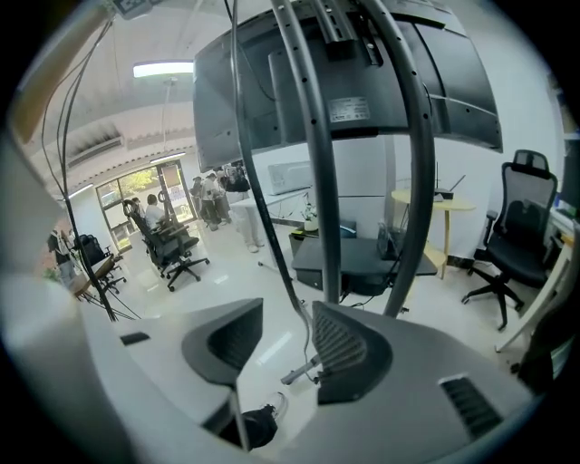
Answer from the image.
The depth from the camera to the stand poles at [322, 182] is 0.26 meters.
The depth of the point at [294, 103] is 0.29 meters.
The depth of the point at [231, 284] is 1.38 meters.
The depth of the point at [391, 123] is 0.23 meters.
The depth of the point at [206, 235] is 3.11 meters.
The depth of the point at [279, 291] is 1.19 meters.
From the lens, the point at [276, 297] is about 1.13 meters away.
